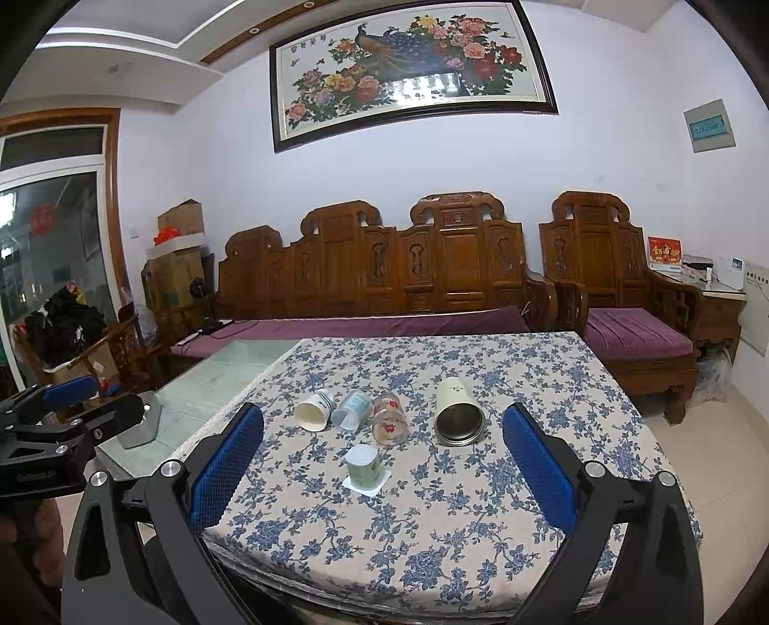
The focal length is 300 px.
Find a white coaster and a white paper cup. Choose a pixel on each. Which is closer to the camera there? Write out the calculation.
White coaster: pixel (385, 476), depth ~ 43.9 cm
White paper cup: pixel (311, 413), depth ~ 56.8 cm
Compare the depths: 43.9 < 56.8
Answer: white coaster
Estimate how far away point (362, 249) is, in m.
1.69
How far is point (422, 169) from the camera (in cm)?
150.0
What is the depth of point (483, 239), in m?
1.49
